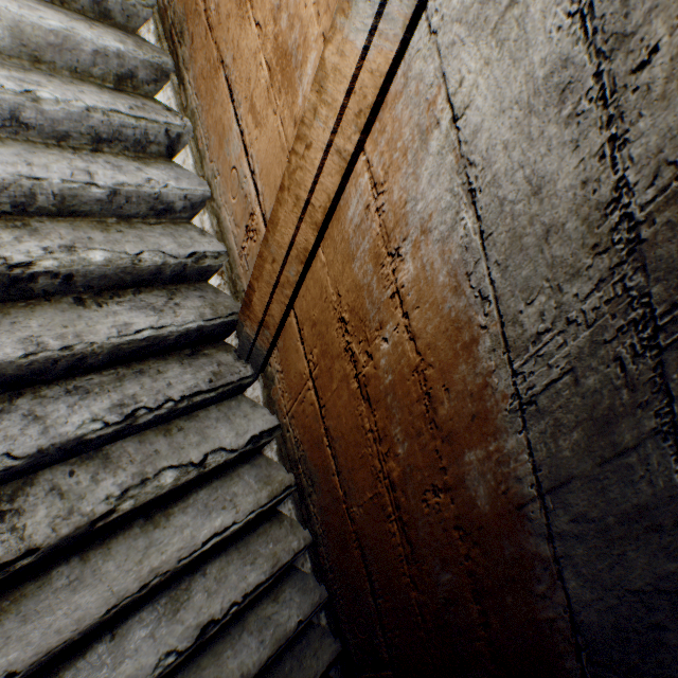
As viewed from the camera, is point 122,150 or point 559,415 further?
point 122,150

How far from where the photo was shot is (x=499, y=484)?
3.16 ft

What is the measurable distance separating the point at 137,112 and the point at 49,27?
14.1 inches

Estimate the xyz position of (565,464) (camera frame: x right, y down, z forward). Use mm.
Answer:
(556, 309, 833)

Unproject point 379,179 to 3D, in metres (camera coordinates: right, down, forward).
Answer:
(0.12, -0.47, 1.01)

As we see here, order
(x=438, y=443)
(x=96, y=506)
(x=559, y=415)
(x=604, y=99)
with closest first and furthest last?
(x=604, y=99) < (x=559, y=415) < (x=438, y=443) < (x=96, y=506)

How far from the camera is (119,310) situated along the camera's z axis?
1364mm

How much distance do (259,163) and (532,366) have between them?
1230mm

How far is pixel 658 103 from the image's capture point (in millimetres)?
597

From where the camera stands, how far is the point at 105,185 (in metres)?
1.35

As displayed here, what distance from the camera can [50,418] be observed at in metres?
1.16

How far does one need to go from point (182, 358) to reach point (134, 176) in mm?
800

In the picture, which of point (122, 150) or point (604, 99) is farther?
point (122, 150)

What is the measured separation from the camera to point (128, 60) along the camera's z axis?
1499 millimetres

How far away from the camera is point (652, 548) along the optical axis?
0.75 m

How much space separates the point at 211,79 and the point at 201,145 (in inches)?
10.7

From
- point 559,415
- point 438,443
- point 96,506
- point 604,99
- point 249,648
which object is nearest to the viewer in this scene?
point 604,99

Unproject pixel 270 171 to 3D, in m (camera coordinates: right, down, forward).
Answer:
(-0.27, -0.66, 1.33)

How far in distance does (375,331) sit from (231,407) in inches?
34.6

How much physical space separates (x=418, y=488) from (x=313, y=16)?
1.55 m

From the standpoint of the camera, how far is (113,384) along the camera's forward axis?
1.33 metres

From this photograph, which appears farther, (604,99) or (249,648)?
(249,648)

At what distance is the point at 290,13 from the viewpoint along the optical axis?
3.59 feet
